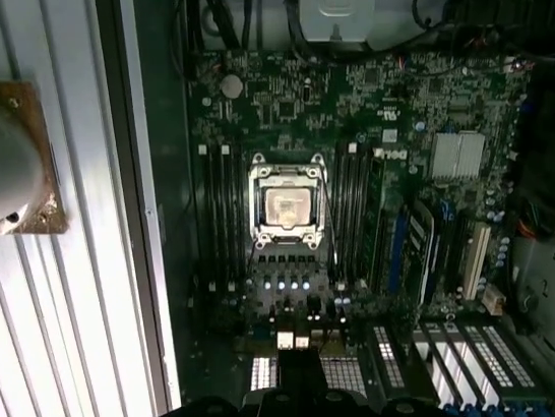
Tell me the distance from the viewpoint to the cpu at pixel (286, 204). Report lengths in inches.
15.5 in
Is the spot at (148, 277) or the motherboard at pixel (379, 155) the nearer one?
The spot at (148, 277)
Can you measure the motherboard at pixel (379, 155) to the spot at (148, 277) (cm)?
23.5 cm
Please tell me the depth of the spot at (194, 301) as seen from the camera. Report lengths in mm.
403 mm
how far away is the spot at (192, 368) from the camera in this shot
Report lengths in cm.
37.4 cm
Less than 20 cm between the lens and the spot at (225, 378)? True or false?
False
